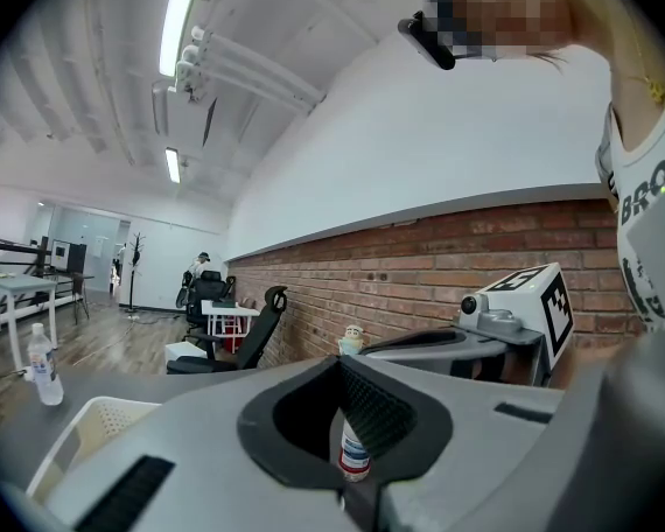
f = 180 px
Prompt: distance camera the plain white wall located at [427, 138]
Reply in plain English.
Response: The plain white wall located at [427, 138] sits 533 mm from the camera.

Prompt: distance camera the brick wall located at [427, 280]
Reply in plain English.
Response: The brick wall located at [427, 280] sits 615 mm from the camera.

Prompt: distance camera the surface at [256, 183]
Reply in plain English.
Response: The surface at [256, 183] sits 2516 mm from the camera.

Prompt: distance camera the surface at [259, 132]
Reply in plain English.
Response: The surface at [259, 132] sits 2102 mm from the camera.

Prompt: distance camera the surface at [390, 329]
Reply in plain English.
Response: The surface at [390, 329] sits 698 mm from the camera.

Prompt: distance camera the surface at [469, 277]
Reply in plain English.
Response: The surface at [469, 277] sits 502 mm from the camera.

